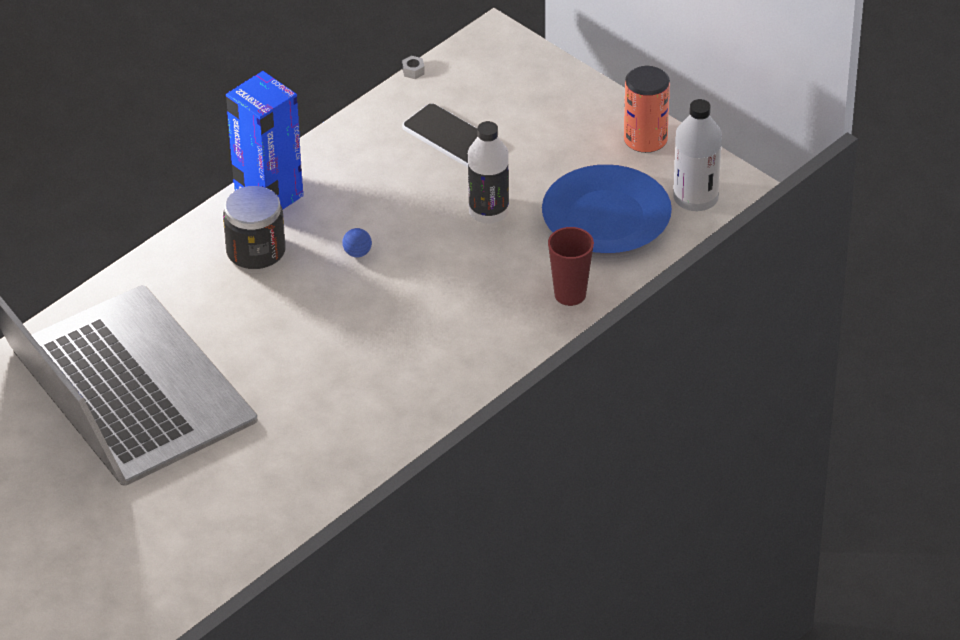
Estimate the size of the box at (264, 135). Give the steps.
Actual span ≈ 16.9 cm
Opposite edges: (259, 73), (269, 188)
Apparent span = sqrt((269 - 259)^2 + (188 - 73)^2) = 115 px
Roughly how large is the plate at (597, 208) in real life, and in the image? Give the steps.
Actual span ≈ 18.9 cm
Opposite edges: (542, 208), (671, 208)
Apparent span = 671 - 542 = 129 px
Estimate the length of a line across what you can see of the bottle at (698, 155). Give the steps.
Actual span ≈ 6.7 cm
Opposite edges: (675, 154), (720, 156)
Apparent span = sqrt((720 - 675)^2 + (156 - 154)^2) = 45 px
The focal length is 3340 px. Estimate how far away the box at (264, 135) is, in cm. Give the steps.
Depth = focal length * actual span / apparent span = 3340 * 16.9 / 115 = 490.8 cm
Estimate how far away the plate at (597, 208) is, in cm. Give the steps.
Depth = focal length * actual span / apparent span = 3340 * 18.9 / 129 = 489.3 cm
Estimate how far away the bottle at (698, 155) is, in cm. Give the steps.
Depth = focal length * actual span / apparent span = 3340 * 6.7 / 45 = 497.3 cm
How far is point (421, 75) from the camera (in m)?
5.131
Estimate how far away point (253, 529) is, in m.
4.480
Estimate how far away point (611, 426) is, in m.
4.668
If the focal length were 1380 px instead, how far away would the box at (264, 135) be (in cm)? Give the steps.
Depth = focal length * actual span / apparent span = 1380 * 16.9 / 115 = 202.8 cm
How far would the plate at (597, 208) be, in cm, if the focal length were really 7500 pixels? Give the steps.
Depth = focal length * actual span / apparent span = 7500 * 18.9 / 129 = 1098.8 cm
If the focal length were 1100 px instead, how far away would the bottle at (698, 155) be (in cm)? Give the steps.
Depth = focal length * actual span / apparent span = 1100 * 6.7 / 45 = 163.8 cm
